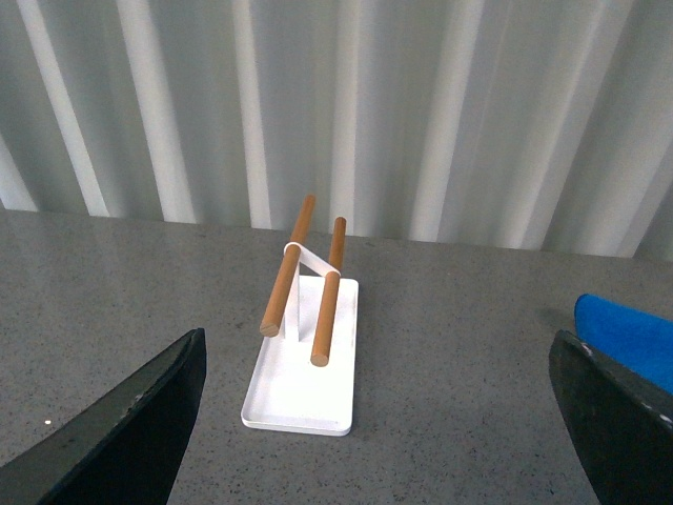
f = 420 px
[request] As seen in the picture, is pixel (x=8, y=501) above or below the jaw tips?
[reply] below
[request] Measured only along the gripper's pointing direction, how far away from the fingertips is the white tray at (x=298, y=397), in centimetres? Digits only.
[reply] 22.0
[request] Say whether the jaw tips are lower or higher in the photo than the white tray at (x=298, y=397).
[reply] higher
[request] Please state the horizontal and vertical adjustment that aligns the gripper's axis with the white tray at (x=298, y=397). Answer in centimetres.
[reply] left 4.7, then down 26.3
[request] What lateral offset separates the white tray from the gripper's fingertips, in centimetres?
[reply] left 4.7
